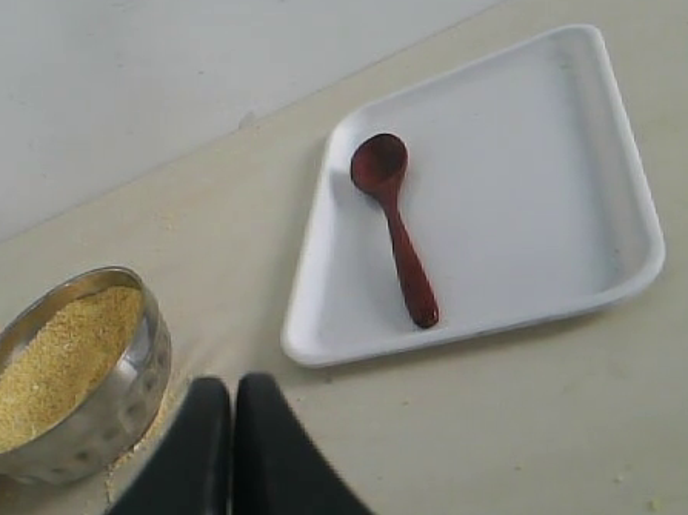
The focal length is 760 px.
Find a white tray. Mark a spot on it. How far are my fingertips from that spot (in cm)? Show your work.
Where the fingertips would meet: pixel (231, 429), depth ≈ 12.0 cm
White tray: pixel (527, 206), depth ≈ 41.7 cm
Ahead = object depth - fingertip depth = 41.7 - 12.0 = 29.7 cm
Right of the fingertips ≈ 16.1 cm
Down from the fingertips ≈ -4.4 cm
Total distance = √(ahead² + right² + down²) = √(29.7² + 16.1² + (-4.4)²) = 34.1 cm
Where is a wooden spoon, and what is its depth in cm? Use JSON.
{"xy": [380, 160], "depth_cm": 51.0}
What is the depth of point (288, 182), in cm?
59.1
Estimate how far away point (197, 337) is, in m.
0.497
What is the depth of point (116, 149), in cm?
75.6
